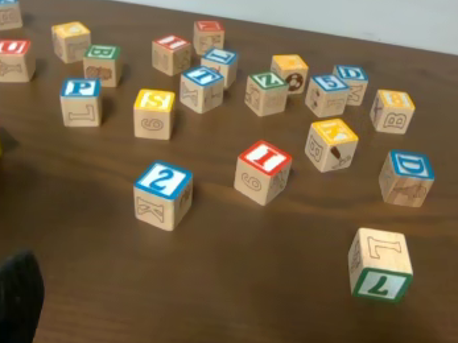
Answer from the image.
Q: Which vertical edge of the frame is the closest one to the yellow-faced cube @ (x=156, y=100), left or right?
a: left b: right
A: a
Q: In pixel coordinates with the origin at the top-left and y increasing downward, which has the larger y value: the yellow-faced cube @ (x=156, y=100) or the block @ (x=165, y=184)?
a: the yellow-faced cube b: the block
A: b
